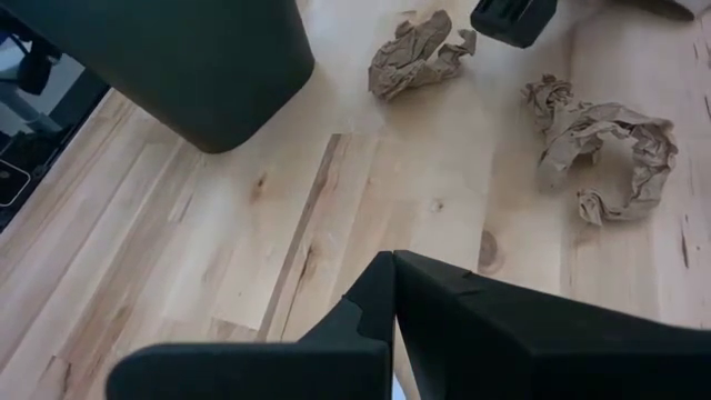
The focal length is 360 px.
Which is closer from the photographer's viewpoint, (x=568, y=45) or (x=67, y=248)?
(x=568, y=45)

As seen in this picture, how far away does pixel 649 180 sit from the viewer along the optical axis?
196 millimetres

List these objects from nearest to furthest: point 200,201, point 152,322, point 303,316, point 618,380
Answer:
point 618,380 < point 303,316 < point 152,322 < point 200,201

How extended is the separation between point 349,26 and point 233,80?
0.155 meters

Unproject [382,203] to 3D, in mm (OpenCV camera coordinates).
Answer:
(19, 0, 259)

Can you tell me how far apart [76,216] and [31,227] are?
0.213 ft

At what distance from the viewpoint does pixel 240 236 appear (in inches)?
11.28

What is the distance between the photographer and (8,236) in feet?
1.283

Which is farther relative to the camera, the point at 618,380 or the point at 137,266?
the point at 137,266

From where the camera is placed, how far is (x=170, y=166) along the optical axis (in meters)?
0.361

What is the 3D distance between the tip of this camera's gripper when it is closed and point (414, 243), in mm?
130

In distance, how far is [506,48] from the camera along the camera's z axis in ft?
0.969

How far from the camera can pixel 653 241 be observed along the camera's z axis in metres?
0.193

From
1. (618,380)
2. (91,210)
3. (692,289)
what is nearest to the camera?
(618,380)

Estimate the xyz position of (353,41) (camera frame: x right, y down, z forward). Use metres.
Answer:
(-0.003, -0.165, 0.366)

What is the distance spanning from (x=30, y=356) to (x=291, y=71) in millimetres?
326

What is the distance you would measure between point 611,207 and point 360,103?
0.668 ft

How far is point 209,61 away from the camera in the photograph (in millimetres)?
272

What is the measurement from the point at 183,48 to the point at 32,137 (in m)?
0.336

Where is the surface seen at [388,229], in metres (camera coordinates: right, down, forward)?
(0.022, 0.018, 0.247)

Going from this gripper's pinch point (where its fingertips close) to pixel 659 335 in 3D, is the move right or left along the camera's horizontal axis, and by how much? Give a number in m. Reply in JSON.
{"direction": "right", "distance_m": 0.024}

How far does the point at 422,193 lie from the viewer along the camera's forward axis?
252 millimetres

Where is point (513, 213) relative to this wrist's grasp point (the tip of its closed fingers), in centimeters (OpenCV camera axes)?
(8.8, -1.2, 11.5)

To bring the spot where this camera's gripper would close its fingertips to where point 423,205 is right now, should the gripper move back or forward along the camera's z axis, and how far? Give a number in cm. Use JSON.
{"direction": "forward", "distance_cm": 13.8}

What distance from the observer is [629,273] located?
0.189 metres

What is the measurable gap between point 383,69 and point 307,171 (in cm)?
10.5
